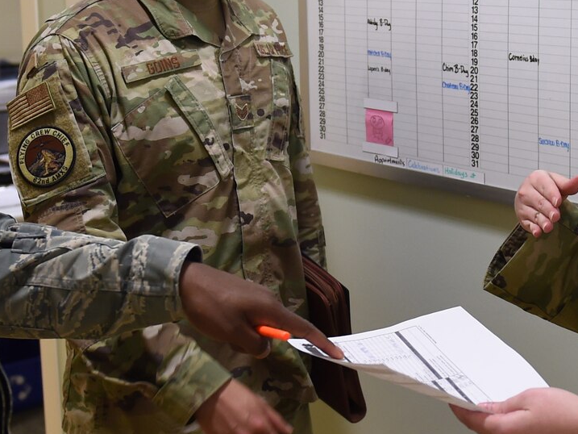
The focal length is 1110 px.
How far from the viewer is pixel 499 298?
2085 millimetres

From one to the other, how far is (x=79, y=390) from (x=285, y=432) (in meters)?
0.56

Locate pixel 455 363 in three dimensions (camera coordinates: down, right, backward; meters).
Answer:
(0.20, 0.23, -1.57)

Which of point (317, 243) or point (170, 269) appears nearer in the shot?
point (170, 269)

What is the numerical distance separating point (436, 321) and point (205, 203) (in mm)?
455

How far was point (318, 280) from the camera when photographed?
2066 millimetres

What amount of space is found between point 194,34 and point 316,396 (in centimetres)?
73

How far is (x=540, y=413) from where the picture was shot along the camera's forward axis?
1.38 metres

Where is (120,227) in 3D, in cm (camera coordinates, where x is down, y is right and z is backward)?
(2, -28, -183)

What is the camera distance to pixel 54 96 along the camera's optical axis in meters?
1.80

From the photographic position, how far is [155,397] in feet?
5.65

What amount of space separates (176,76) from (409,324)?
0.59 meters

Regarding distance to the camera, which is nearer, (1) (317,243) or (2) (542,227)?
(2) (542,227)

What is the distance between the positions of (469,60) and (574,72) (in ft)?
0.78

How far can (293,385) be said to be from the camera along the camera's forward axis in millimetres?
2067

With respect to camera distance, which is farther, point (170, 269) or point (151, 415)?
point (151, 415)

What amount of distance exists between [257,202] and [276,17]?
398 millimetres

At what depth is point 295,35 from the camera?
8.12ft

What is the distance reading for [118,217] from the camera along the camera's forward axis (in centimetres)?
187

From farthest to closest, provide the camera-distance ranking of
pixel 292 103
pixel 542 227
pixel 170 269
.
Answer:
1. pixel 292 103
2. pixel 542 227
3. pixel 170 269

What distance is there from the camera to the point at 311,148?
2.50 m

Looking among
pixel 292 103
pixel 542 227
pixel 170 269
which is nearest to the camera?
pixel 170 269

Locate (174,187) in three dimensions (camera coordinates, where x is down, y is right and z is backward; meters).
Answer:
(-0.05, -0.20, -1.90)
